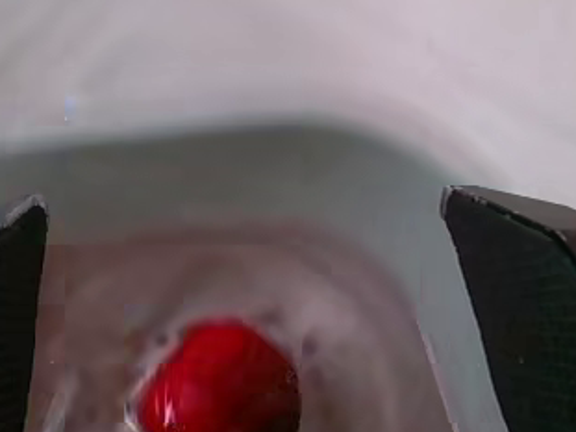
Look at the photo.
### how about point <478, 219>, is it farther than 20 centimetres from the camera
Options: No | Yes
No

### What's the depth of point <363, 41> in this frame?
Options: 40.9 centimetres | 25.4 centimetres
25.4 centimetres

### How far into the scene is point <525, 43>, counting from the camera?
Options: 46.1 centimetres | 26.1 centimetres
26.1 centimetres

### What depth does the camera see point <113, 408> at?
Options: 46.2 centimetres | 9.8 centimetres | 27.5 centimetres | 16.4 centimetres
16.4 centimetres

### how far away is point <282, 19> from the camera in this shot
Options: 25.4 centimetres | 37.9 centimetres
25.4 centimetres

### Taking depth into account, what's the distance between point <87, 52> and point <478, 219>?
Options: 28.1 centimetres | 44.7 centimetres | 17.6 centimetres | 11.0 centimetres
17.6 centimetres

